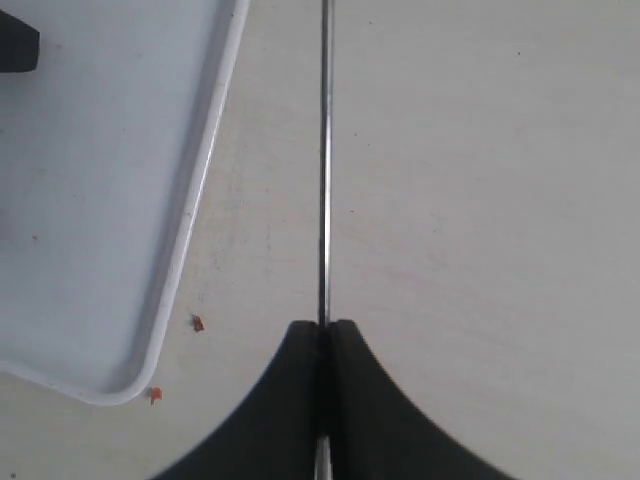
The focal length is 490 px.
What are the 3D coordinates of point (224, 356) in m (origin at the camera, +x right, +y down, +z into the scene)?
(-0.051, 0.074, 0.267)

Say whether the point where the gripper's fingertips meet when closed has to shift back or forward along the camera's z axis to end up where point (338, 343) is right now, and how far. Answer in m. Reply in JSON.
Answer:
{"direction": "back", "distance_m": 0.018}

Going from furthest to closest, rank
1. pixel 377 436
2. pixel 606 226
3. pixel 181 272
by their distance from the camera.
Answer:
pixel 181 272 → pixel 606 226 → pixel 377 436

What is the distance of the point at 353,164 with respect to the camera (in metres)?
0.251

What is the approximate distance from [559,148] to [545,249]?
4.8cm

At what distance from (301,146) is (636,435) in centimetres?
21.3

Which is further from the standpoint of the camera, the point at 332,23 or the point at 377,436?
the point at 332,23

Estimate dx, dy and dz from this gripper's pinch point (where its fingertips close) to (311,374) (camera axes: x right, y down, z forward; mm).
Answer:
(-3, -5, -29)

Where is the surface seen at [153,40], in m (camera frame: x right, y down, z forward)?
(-0.087, -0.095, 0.264)

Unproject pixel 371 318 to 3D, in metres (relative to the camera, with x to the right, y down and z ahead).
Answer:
(0.027, 0.050, 0.253)

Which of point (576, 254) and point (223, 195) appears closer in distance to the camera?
point (576, 254)

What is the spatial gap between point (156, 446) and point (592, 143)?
27.5 cm

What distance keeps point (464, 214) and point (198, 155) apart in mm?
138

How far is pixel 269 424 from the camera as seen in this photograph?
0.243 feet

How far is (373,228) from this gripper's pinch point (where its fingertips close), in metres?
0.136

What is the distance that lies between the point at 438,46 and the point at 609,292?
142mm

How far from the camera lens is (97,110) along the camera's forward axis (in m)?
0.270

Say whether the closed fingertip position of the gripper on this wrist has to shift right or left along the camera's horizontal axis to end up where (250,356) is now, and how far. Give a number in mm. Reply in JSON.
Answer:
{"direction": "left", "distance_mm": 38}

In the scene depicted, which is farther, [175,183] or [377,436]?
[175,183]

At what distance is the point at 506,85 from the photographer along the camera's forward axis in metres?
0.237

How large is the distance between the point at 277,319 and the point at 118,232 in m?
0.100

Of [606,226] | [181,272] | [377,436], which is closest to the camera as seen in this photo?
[377,436]

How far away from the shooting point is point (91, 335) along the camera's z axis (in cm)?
27.8

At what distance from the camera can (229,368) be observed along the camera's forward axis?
26.7 cm

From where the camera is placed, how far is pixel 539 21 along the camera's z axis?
0.767 ft

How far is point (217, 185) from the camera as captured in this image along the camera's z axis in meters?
0.263

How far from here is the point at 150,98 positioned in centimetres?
26.5
